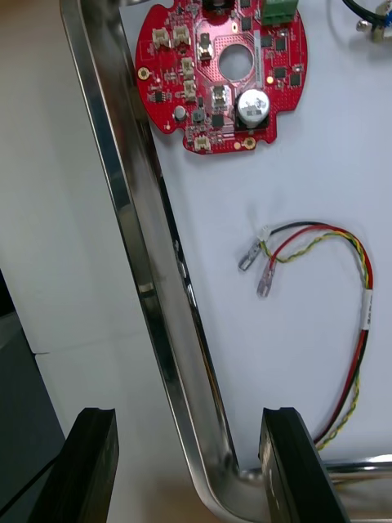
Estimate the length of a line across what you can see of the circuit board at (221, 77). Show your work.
True span ≈ 9.0 cm
Edges: (136, 77), (305, 77)
Span in pixels = 305 - 136 = 169 px
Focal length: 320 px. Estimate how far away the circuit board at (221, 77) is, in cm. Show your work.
Depth = focal length · true span / span in pixels = 320 · 9.0 / 169 = 17.0 cm
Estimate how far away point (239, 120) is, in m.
0.17
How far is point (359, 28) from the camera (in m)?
0.16
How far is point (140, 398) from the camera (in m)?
0.23
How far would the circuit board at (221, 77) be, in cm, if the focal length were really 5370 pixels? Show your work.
Depth = focal length · true span / span in pixels = 5370 · 9.0 / 169 = 286.0 cm
